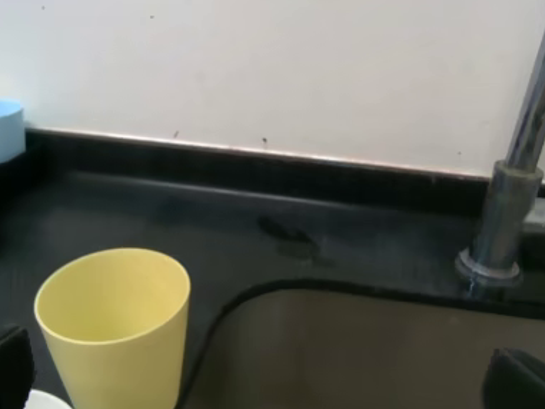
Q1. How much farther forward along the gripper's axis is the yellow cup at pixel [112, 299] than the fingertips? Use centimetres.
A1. Approximately 14 centimetres

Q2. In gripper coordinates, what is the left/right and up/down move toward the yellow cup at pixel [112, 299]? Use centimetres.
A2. Left by 9 centimetres, down by 11 centimetres

